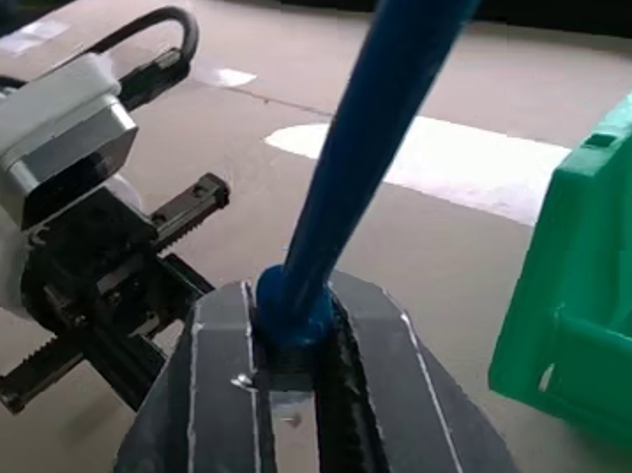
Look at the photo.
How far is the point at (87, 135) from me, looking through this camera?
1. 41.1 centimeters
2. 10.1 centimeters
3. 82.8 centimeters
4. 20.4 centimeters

4. 20.4 centimeters

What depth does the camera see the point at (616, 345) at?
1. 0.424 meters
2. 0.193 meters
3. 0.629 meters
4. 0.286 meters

2. 0.193 meters

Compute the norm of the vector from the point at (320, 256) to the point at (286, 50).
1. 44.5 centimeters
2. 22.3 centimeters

1. 44.5 centimeters

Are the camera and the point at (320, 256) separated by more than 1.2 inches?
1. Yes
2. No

1. Yes

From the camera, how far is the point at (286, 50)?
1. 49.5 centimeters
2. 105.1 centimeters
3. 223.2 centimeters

1. 49.5 centimeters

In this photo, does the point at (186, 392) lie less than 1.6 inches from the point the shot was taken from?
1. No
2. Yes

1. No

